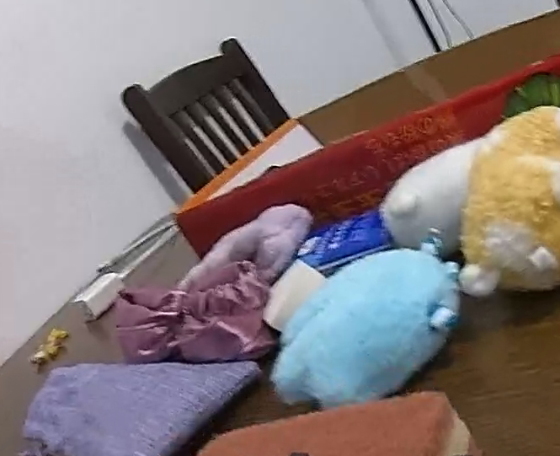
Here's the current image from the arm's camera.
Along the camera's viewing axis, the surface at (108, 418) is 0.298 m out.
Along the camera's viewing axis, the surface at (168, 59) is 1.273 m out.
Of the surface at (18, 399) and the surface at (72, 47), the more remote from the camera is the surface at (72, 47).
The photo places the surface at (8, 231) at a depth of 0.901 m.
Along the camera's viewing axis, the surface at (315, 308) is 0.278 m out.
